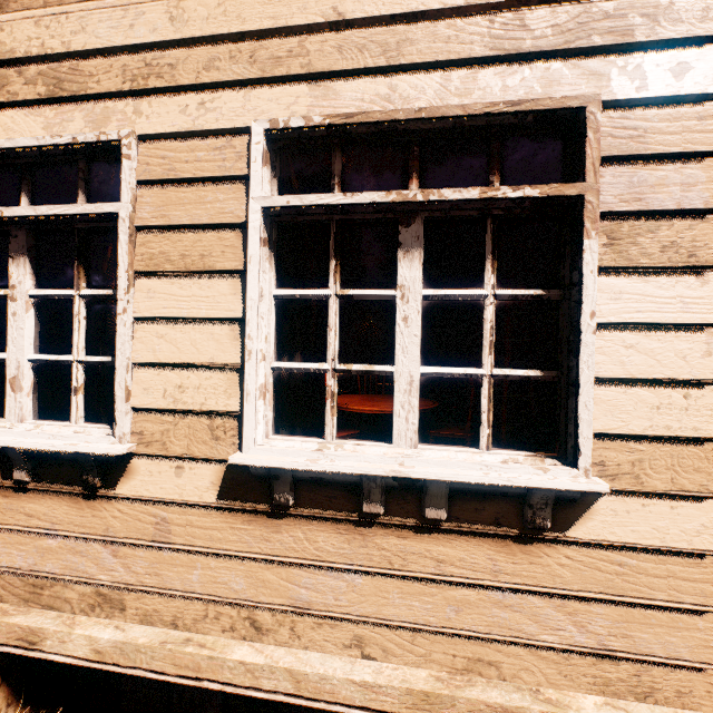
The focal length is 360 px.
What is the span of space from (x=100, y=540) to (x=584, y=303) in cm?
242

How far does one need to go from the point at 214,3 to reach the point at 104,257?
131 cm

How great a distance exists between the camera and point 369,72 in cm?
153

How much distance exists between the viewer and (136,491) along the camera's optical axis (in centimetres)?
169

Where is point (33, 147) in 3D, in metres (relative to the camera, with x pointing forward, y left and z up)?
(1.76, 1.59, 1.03)

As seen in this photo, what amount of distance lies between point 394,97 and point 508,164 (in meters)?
0.58

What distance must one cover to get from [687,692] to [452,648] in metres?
0.87

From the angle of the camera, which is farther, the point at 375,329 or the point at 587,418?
the point at 375,329

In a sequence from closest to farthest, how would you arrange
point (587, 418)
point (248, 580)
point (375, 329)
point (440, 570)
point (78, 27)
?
point (587, 418), point (440, 570), point (248, 580), point (78, 27), point (375, 329)

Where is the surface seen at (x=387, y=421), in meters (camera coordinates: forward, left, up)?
(4.33, -0.37, -0.79)

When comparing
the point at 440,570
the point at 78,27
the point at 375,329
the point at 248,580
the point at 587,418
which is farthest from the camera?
the point at 375,329

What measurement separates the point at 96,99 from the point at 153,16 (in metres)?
0.47

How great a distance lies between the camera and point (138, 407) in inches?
66.3

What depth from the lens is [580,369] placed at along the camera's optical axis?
4.48 ft

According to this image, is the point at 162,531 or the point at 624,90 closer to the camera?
the point at 624,90

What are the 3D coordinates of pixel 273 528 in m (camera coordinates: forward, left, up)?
(1.60, 0.37, -0.77)

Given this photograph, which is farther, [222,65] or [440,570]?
[222,65]

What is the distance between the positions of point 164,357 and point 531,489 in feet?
5.50

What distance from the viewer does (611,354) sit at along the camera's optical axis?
1387 millimetres

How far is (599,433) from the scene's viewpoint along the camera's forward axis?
1.39 meters

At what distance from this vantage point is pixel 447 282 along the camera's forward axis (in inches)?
488

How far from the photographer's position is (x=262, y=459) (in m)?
1.50

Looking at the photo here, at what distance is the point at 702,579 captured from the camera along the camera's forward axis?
1.34m
